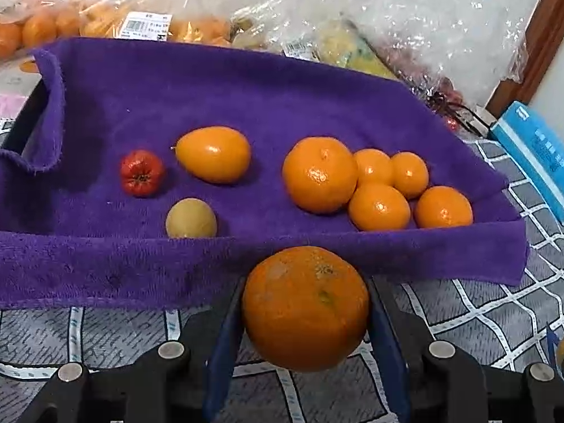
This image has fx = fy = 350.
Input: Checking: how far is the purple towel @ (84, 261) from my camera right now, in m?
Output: 0.106 metres
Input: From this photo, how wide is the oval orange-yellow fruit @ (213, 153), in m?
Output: 0.043 metres
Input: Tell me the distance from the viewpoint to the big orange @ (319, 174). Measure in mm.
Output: 187 millimetres
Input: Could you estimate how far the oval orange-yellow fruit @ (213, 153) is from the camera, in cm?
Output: 18.3 centimetres
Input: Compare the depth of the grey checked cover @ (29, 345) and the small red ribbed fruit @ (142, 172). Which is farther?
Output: the small red ribbed fruit
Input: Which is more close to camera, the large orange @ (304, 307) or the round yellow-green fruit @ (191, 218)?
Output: the large orange
